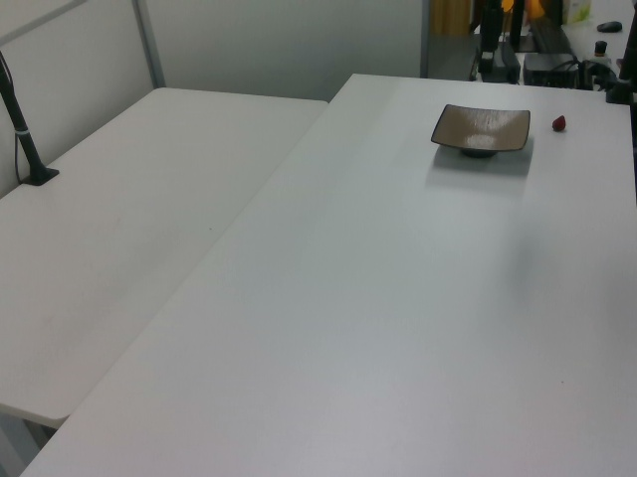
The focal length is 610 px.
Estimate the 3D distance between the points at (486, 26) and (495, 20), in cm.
1.6
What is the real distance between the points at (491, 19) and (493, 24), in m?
0.008
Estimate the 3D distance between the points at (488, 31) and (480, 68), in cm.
6.9
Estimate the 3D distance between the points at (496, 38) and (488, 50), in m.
0.02
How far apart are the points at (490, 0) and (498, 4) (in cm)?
1.4
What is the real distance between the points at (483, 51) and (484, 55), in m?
0.01
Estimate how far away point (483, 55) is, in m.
1.00
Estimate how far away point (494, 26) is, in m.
0.97
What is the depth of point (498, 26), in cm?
95.8
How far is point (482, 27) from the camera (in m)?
1.00
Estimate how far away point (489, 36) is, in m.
1.00
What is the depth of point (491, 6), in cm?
97.5
